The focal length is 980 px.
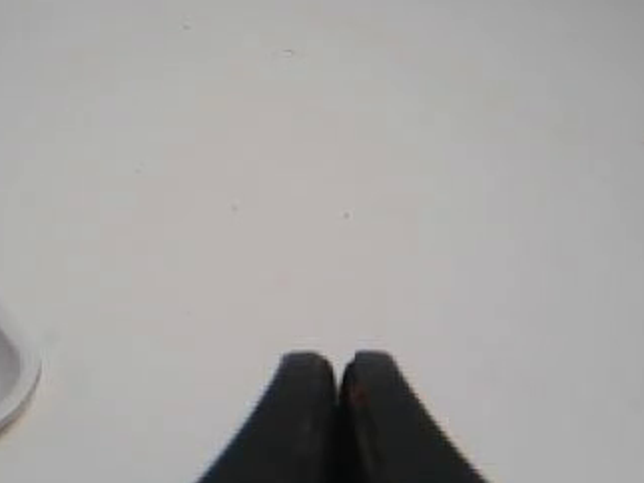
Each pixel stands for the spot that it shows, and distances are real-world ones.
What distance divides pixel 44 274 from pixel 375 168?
172 mm

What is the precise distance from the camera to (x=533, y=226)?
45.7 cm

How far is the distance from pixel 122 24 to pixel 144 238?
0.25 meters

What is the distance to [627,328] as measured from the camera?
40.1cm

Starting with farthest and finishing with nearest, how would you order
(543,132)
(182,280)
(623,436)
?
(543,132), (182,280), (623,436)

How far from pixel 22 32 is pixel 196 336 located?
0.34m

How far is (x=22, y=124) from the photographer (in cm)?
54.2

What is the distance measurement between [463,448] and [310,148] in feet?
0.70

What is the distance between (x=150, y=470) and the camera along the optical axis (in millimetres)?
343

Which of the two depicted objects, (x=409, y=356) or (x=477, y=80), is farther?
(x=477, y=80)

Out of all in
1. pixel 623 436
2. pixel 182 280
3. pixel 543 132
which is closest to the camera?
pixel 623 436

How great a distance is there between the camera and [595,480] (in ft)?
1.11

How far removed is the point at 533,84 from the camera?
1.882 feet

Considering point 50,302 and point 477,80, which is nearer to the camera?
point 50,302

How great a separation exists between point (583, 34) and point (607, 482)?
14.50 inches

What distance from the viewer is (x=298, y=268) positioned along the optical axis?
1.422 ft

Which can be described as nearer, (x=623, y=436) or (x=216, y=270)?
(x=623, y=436)

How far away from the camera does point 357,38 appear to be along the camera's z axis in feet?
2.07

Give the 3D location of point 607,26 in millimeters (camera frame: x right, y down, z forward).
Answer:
(186, -140, 637)

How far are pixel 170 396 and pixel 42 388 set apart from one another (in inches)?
1.92

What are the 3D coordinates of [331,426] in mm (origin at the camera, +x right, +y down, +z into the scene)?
(1, 18, 98)

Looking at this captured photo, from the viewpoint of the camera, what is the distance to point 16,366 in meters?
0.38

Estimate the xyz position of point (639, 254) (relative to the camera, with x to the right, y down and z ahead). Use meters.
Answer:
(0.142, 0.006, 0.440)
